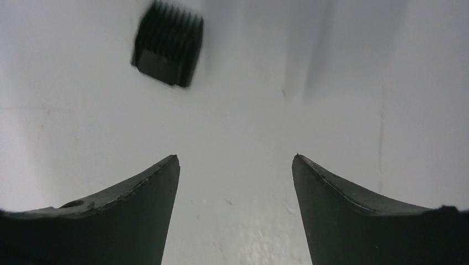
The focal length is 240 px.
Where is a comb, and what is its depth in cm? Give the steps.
Position in the image: (168, 38)
Edges: (136, 34), (199, 53)
Apparent size = √((199 − 136)² + (53 − 34)²) = 66 px
Physical size ≈ 4.8 cm
Depth = focal length × physical size ÷ apparent size = 240 × 4.8 ÷ 66 = 17.5 cm
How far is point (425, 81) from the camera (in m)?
0.150
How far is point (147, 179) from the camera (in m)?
0.100
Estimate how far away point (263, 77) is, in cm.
17.2
